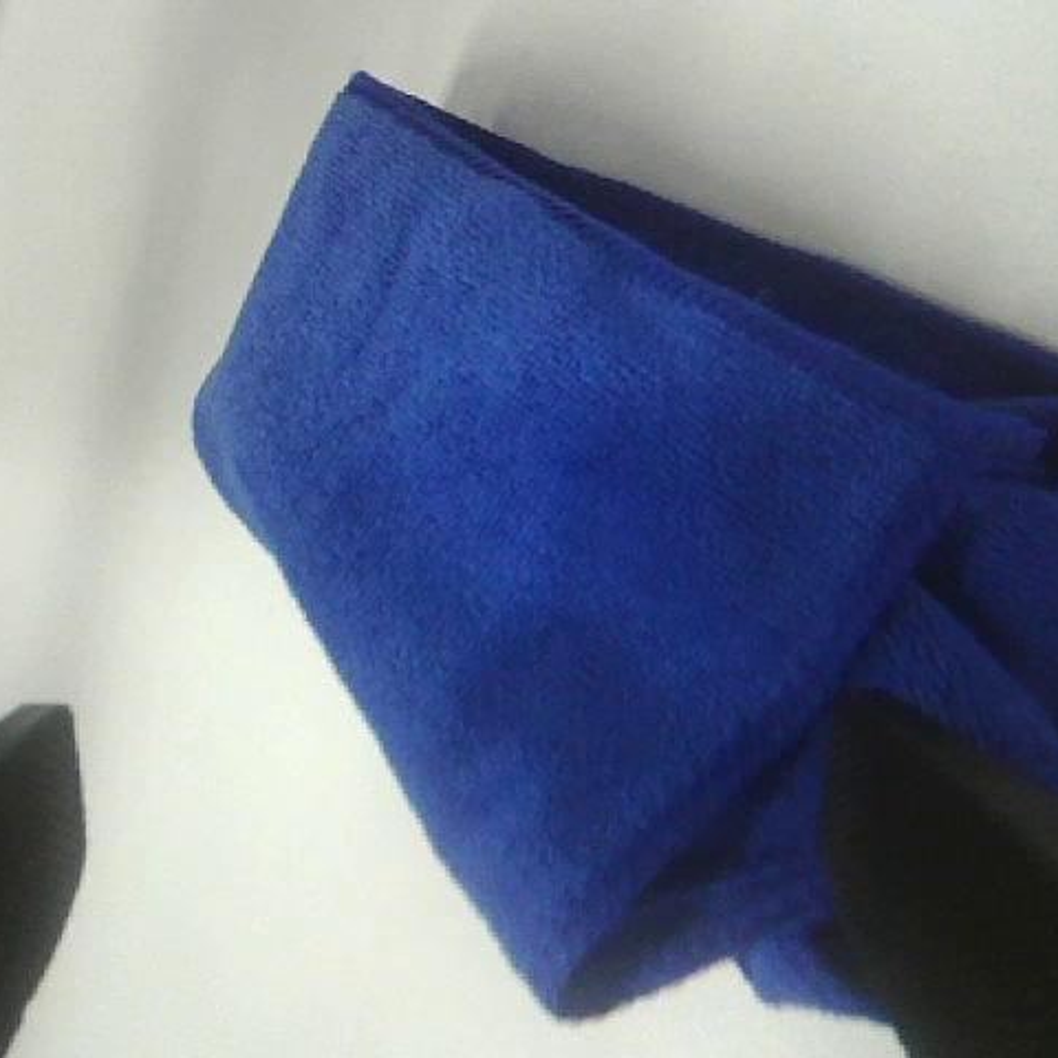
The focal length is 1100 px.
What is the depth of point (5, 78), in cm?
33.6
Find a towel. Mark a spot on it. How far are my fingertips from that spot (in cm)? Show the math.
Where the fingertips would meet: at (447, 777), depth ~ 12.0 cm
Towel: at (613, 479), depth ~ 15.7 cm
Forward = object depth - fingertip depth = 15.7 - 12.0 = 3.7 cm
Right of the fingertips ~ 2.4 cm
Down from the fingertips ~ -3.3 cm
Distance = sqrt(forward**2 + right**2 + down**2) = sqrt(3.7**2 + 2.4**2 + (-3.3)**2) = 5.5 cm
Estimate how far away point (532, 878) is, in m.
0.15
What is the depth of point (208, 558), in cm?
28.5
